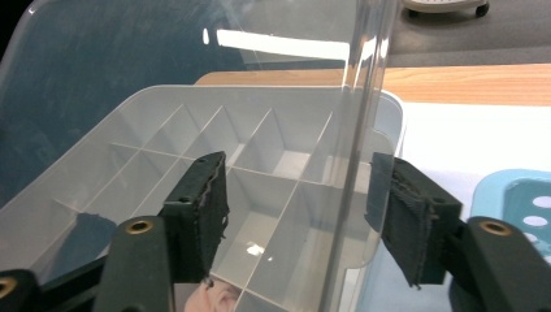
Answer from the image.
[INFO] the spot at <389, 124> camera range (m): 0.2
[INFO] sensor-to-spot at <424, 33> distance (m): 1.4
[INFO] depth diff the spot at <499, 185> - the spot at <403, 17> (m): -1.5
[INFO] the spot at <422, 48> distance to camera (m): 1.4
